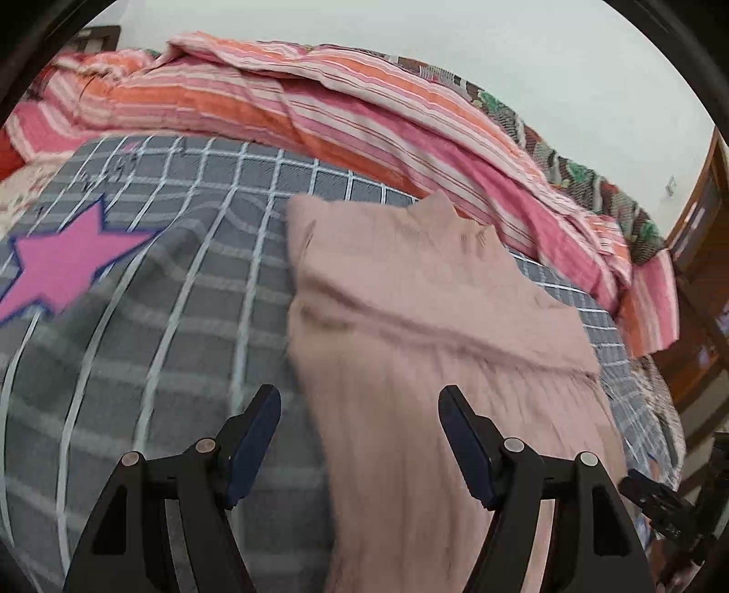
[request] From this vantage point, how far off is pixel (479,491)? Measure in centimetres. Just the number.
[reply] 6.5
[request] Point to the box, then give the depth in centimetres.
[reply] no box visible
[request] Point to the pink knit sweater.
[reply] (410,319)
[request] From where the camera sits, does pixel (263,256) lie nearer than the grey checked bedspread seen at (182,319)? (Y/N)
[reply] N
